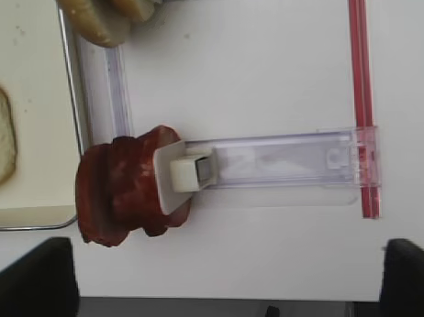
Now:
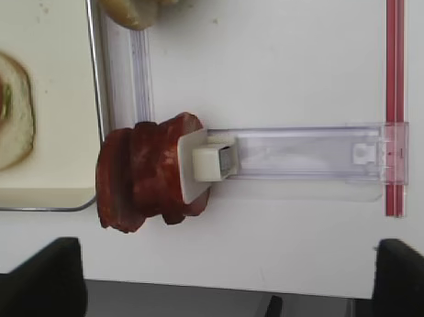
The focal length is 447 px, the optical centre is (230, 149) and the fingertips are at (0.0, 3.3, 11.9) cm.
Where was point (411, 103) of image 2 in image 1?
[379, 108]
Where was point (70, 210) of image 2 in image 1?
[54, 227]
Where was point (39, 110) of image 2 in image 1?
[19, 130]
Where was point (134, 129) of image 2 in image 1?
[112, 144]
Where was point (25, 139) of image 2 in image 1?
[7, 160]
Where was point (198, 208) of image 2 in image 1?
[179, 219]
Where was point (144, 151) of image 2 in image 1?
[122, 165]
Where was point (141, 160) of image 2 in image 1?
[119, 174]
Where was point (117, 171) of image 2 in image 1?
[96, 185]
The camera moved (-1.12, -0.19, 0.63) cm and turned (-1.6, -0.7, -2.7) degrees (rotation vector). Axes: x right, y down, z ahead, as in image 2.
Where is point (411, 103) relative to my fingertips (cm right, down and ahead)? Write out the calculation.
In image 1: (379, 108)
Lens distortion: small
Without the rotation = (379, 108) rotated by (1.6, 0.7, 2.7) degrees = (388, 102)
Disparity in x = 388 - 411 = -23 px
Pixels from centre = 388 - 230 = 158 px
Depth = (focal length · move right - pixels from centre · move ahead) / disparity = (447 · (-1.12) - 158 · 0.63) / (-23) = (-500.64 - 99.54) / (-23) = -600.18 / (-23) = 26.1 cm
Right of the camera = (x - centre x) · depth / focal length = (411 - 230) · 26.1 / 447 = 10.6 cm
Down from the camera = (y - centre y) · depth / focal length = (103 - 149) · 26.1 / 447 = -2.7 cm
Offset = (right, down, depth) - fingertips = (10.6, -2.7, 26.1) - (0.0, 3.3, 11.9) = (10.6, -6.0, 14.2) cm
Between the fingers? no
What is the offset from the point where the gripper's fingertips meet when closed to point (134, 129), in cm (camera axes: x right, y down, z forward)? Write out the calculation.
In image 1: (112, 144)
Lens distortion: small
Without the rotation = (112, 144) rotated by (1.6, 0.7, 2.7) degrees = (118, 126)
Disparity in x = 118 - 134 = -16 px
Pixels from centre = 118 - 230 = -112 px
Depth = (focal length · move right - pixels from centre · move ahead) / disparity = (447 · (-1.12) - (-112) · 0.63) / (-16) = (-500.64 - (-70.56)) / (-16) = -430.08 / (-16) = 26.9 cm
Right of the camera = (x - centre x) · depth / focal length = (134 - 230) · 26.9 / 447 = -5.8 cm
Down from the camera = (y - centre y) · depth / focal length = (129 - 149) · 26.9 / 447 = -1.2 cm
Offset = (right, down, depth) - fingertips = (-5.8, -1.2, 26.9) - (0.0, 3.3, 11.9) = (-5.8, -4.5, 15.0) cm
Between the fingers? no
